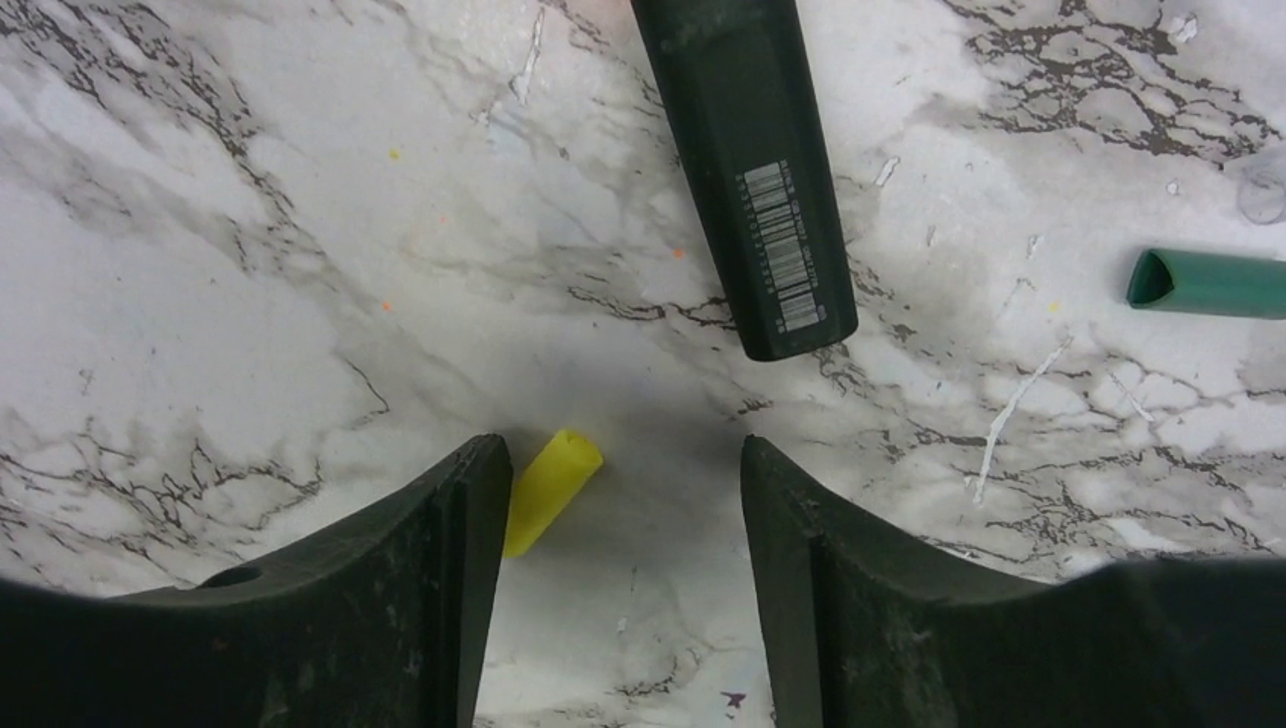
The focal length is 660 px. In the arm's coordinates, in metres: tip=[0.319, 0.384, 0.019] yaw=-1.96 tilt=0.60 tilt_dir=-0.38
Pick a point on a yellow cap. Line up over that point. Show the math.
Yellow cap: at (551, 489)
Going straight down, the gripper lands at: (624, 446)
Error right in the image: about -0.016 m
Error up in the image: about -0.008 m
Image right, in the arm's axes = (cos(yaw), sin(yaw)) = (cos(-1.96), sin(-1.96)) = (-0.379, -0.925)
Image up, in the arm's axes = (-sin(yaw), cos(yaw)) = (0.925, -0.379)
Move = error right * image right + error up * image up = -0.016 * (-0.379, -0.925) + (-0.008) * (0.925, -0.379) = (-0.001, 0.018) m
New position = tip + move = (0.319, 0.384) + (-0.001, 0.018) = (0.318, 0.402) m
Distance to move = sqrt((-0.001)^2 + 0.018^2) = 0.018 m
Lined up to begin with (within 0.02 m)? 0.018 < 0.02, so yes
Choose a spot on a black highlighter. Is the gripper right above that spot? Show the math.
Black highlighter: at (742, 169)
Going straight down, the gripper lands at: (624, 446)
Error right in the image: about 0.023 m
Error up in the image: about 0.061 m
Image right, in the arm's axes = (cos(yaw), sin(yaw)) = (cos(-1.96), sin(-1.96)) = (-0.379, -0.925)
Image up, in the arm's axes = (-sin(yaw), cos(yaw)) = (0.925, -0.379)
Move = error right * image right + error up * image up = 0.023 * (-0.379, -0.925) + 0.061 * (0.925, -0.379) = (0.048, -0.044) m
New position = tip + move = (0.319, 0.384) + (0.048, -0.044) = (0.367, 0.340) m
Distance to move = sqrt(0.048^2 + (-0.044)^2) = 0.065 m
Lined up (within 0.02 m)? 0.065 >= 0.02, so no
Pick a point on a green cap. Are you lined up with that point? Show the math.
Green cap: at (1206, 282)
Going straight down, the gripper lands at: (624, 446)
Error right in the image: about 0.118 m
Error up in the image: about 0.039 m
Image right, in the arm's axes = (cos(yaw), sin(yaw)) = (cos(-1.96), sin(-1.96)) = (-0.379, -0.925)
Image up, in the arm's axes = (-sin(yaw), cos(yaw)) = (0.925, -0.379)
Move = error right * image right + error up * image up = 0.118 * (-0.379, -0.925) + 0.039 * (0.925, -0.379) = (-0.009, -0.124) m
New position = tip + move = (0.319, 0.384) + (-0.009, -0.124) = (0.310, 0.260) m
Distance to move = sqrt((-0.009)^2 + (-0.124)^2) = 0.124 m
Lined up (within 0.02 m)? 0.124 >= 0.02, so no
